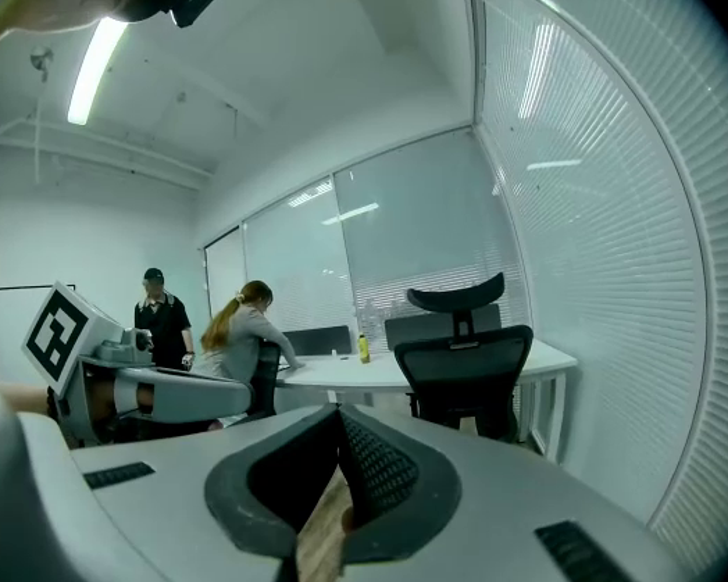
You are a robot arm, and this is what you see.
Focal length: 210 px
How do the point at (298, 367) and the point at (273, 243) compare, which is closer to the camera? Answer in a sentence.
It's the point at (298, 367).
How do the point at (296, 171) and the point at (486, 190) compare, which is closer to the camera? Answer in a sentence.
It's the point at (486, 190).
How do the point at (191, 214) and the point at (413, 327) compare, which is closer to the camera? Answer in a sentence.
It's the point at (413, 327).
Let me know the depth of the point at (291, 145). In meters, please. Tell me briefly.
Roughly 2.02 meters from the viewpoint.
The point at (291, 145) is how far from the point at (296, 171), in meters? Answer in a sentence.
It comes to 0.41 meters.
